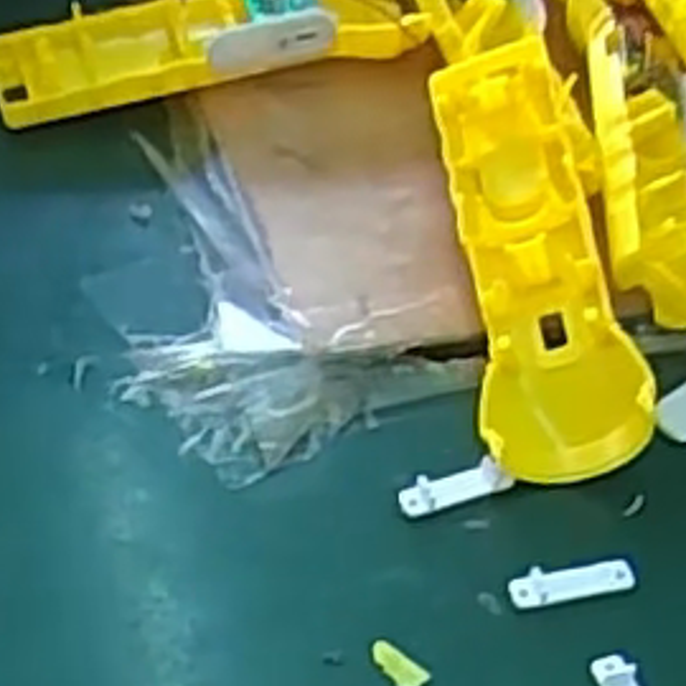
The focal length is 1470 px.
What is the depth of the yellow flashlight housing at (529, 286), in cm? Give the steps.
Opposite edges: (454, 63), (590, 480)
True size ≈ 14.3 cm
Size in pixels = √((590 − 454)² + (480 − 63)²) = 439 px
Distance from the camera = focal length × true size / size in pixels = 1470 × 14.3 / 439 = 47.9 cm
